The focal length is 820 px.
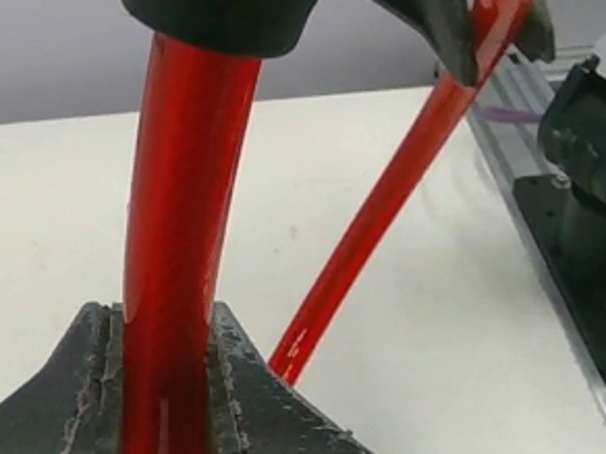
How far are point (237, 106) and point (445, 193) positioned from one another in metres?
0.598

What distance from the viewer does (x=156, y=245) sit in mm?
104

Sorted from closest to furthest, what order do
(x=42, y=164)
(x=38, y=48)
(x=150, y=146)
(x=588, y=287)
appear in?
(x=150, y=146)
(x=588, y=287)
(x=42, y=164)
(x=38, y=48)

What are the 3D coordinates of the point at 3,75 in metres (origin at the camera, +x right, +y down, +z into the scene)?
(-0.307, -0.157, 0.801)

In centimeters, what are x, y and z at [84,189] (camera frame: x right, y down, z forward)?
(-19.2, -3.3, 69.6)

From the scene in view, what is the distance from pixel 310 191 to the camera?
0.688m

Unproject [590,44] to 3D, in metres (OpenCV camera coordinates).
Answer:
(0.283, -0.183, 0.867)

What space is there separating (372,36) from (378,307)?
346 mm

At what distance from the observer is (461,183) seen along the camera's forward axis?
0.692m

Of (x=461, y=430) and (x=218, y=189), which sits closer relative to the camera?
(x=218, y=189)

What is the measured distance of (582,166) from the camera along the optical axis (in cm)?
53.8

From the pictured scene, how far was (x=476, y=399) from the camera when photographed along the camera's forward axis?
20.68 inches

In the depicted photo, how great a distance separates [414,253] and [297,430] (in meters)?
0.547

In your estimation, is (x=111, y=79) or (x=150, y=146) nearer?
(x=150, y=146)

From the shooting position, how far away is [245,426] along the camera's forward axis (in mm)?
89

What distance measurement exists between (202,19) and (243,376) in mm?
45

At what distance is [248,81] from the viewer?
9.6 centimetres

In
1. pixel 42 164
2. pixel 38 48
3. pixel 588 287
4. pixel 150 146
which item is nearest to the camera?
pixel 150 146

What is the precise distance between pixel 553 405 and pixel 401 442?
97 mm

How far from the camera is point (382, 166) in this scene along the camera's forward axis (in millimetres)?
713

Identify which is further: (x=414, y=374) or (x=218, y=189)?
(x=414, y=374)

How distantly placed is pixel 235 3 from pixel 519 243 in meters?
0.573

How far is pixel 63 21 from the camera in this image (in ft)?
2.530
